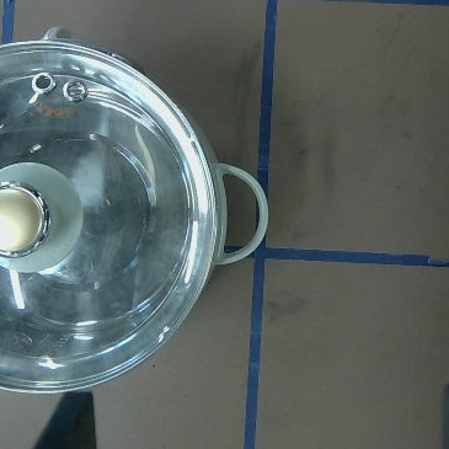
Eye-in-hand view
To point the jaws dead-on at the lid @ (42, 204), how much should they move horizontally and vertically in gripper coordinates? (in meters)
0.118 meters to the left, 0.033 meters up
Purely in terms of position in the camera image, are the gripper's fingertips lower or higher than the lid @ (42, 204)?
lower
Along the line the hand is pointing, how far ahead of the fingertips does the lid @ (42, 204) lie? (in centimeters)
17.9 centimeters
